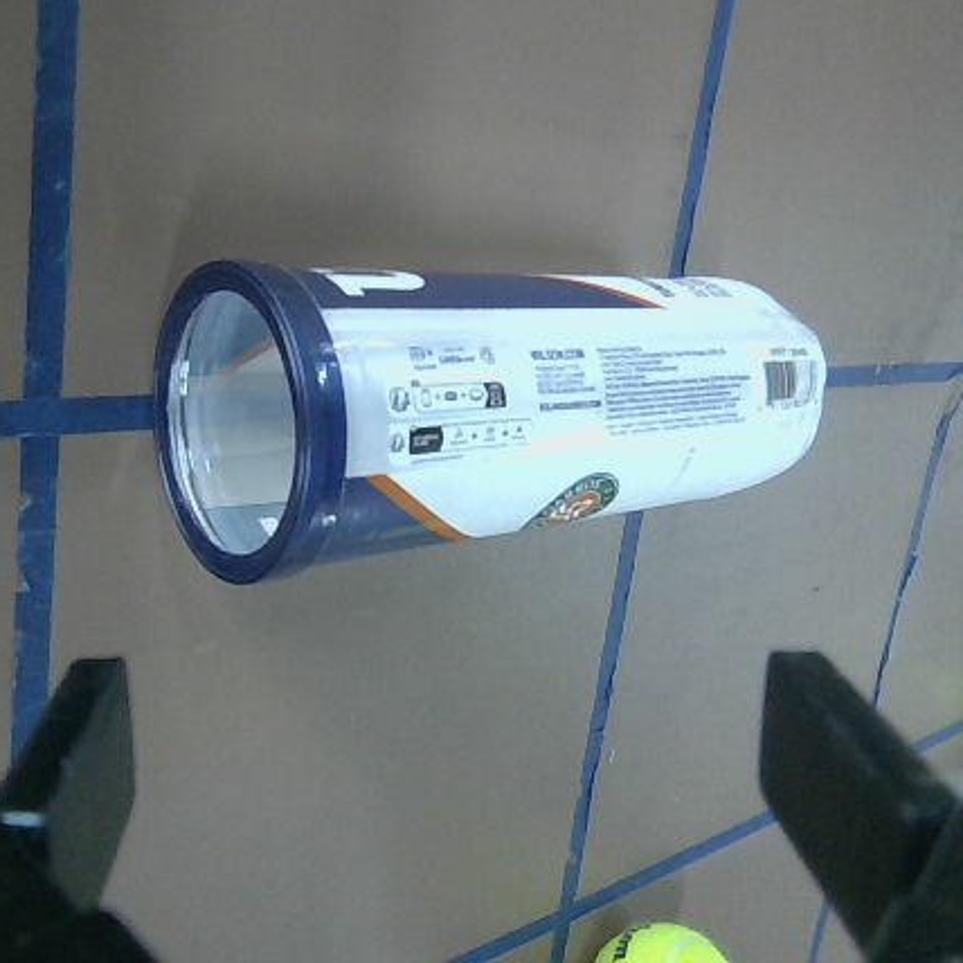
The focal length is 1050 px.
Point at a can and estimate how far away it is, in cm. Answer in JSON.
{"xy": [347, 412], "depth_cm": 23.1}
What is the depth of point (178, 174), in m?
0.271
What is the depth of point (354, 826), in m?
0.371
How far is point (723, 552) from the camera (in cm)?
46.4
